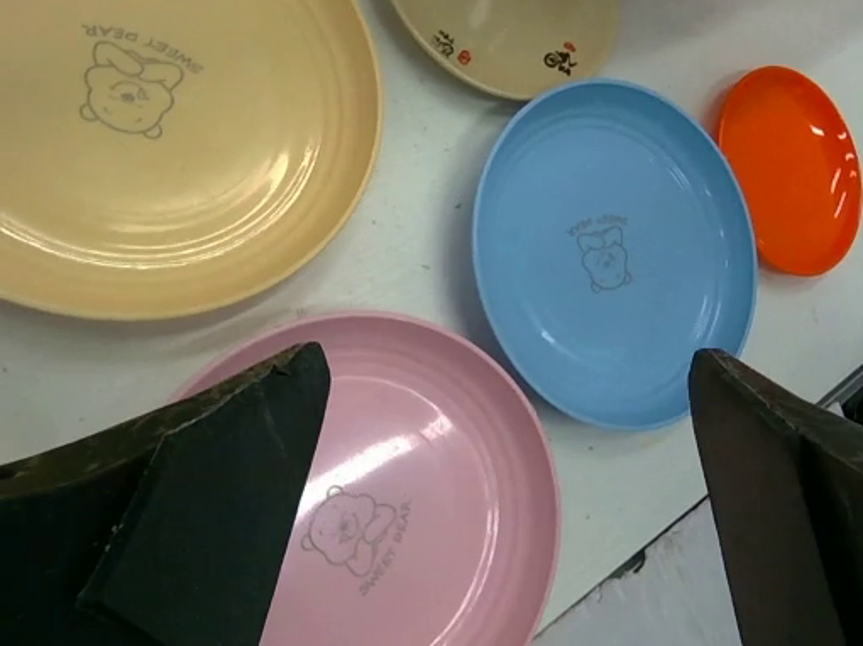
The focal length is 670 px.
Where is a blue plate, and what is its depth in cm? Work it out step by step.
Position in the image: (615, 242)
Edge pixels: (615, 82), (615, 427)
Size in pixels = 427 - 82 = 345 px
Real size ≈ 19.6 cm
Depth = focal length × real size / size in pixels = 670 × 19.6 / 345 = 38.1 cm
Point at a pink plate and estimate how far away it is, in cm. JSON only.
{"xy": [415, 580], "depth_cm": 31.6}
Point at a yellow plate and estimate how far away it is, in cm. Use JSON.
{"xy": [190, 82], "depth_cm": 28.8}
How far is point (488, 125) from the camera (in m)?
0.366
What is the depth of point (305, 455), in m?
0.138
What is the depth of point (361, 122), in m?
0.316
